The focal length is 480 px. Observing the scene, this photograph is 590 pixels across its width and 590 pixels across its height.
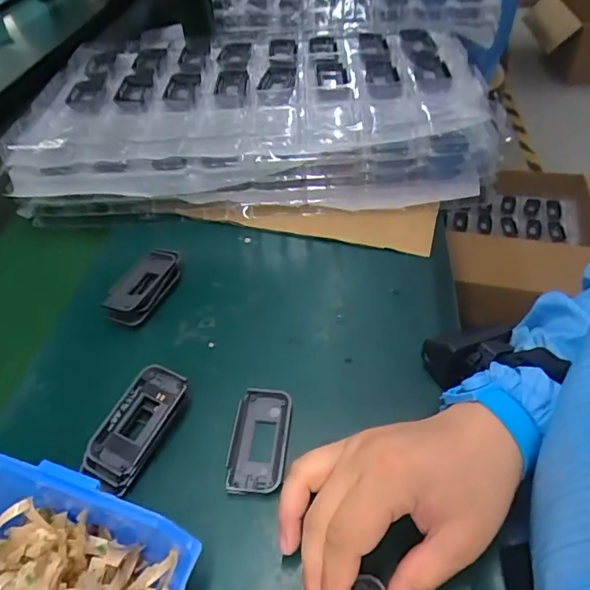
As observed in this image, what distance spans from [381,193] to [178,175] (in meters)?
0.211

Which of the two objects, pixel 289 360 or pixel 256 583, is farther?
pixel 289 360

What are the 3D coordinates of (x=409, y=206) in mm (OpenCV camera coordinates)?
(120, -92, 501)

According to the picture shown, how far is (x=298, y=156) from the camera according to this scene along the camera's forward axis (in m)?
0.481

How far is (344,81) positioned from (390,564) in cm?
50.7

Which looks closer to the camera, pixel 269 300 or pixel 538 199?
pixel 269 300

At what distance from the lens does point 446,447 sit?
262mm

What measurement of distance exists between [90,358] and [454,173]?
392mm

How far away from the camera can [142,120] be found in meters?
0.536

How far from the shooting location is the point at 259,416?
1.167 ft

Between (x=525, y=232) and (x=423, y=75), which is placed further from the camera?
(x=525, y=232)

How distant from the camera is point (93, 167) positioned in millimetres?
500

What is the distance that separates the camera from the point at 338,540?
0.244 m

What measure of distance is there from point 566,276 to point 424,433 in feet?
3.772

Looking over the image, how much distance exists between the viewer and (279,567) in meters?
0.286

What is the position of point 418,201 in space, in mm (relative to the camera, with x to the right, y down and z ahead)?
(128, -97, 496)

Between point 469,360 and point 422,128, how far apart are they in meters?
0.253

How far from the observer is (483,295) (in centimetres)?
106.3

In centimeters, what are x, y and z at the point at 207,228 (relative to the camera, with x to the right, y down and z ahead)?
(-9.6, -7.2, 52.2)

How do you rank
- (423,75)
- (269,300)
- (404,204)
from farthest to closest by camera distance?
(423,75)
(404,204)
(269,300)

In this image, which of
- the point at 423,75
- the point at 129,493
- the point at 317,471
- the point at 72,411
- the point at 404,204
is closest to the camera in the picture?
the point at 317,471

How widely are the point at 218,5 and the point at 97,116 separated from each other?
48.4 centimetres

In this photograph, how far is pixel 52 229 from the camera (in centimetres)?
54.3
